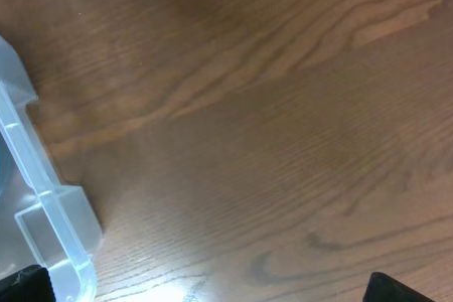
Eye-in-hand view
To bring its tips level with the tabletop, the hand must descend 0.266 meters.
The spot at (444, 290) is 0.000 meters above the tabletop.
